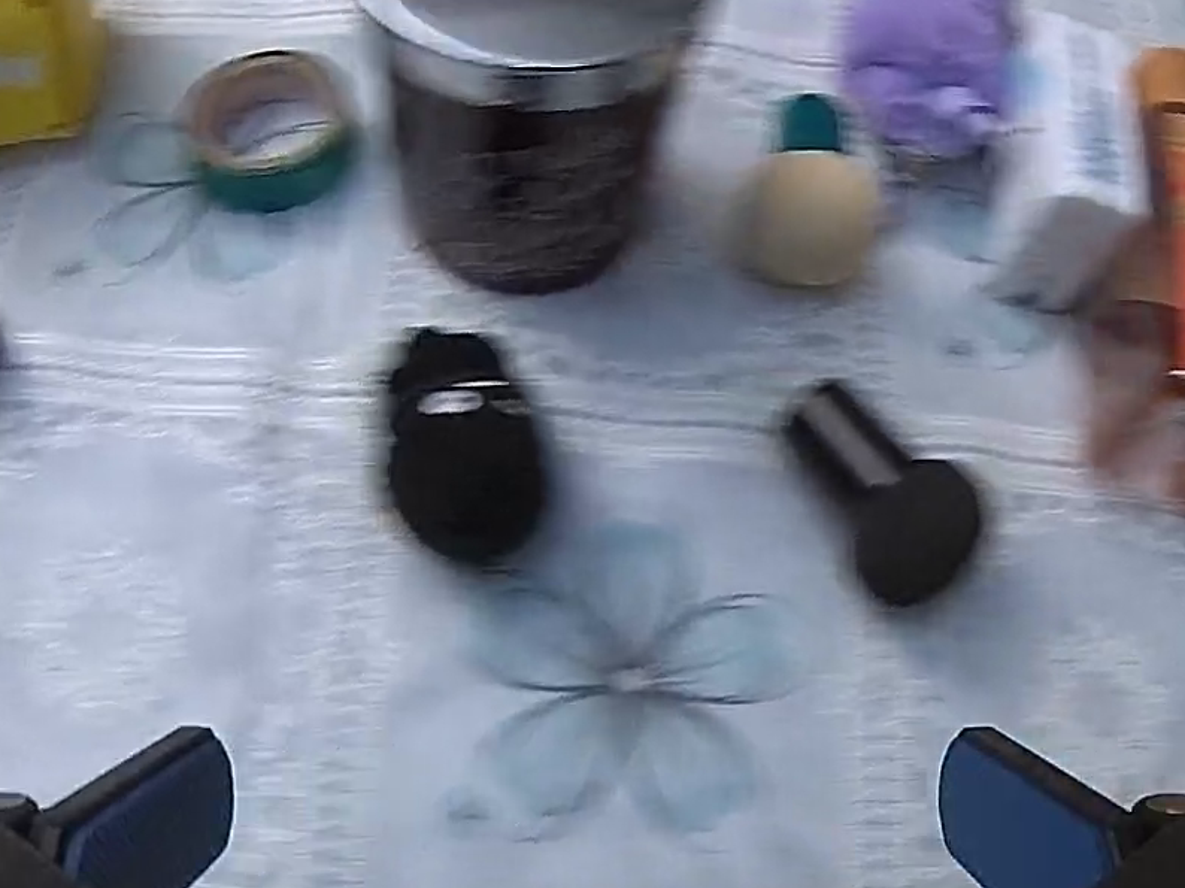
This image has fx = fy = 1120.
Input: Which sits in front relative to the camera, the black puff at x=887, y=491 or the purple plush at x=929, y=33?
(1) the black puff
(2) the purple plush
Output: (1) the black puff
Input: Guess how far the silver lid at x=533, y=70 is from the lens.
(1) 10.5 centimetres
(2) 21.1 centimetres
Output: (2) 21.1 centimetres
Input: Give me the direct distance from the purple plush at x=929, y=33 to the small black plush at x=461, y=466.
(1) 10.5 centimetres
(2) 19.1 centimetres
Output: (2) 19.1 centimetres
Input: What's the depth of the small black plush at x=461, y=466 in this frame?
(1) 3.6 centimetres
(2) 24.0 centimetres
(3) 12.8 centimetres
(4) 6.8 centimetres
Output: (2) 24.0 centimetres
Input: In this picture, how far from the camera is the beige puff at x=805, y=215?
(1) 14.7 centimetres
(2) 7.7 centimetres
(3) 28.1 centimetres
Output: (3) 28.1 centimetres
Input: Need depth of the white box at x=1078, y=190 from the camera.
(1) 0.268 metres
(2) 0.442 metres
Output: (1) 0.268 metres
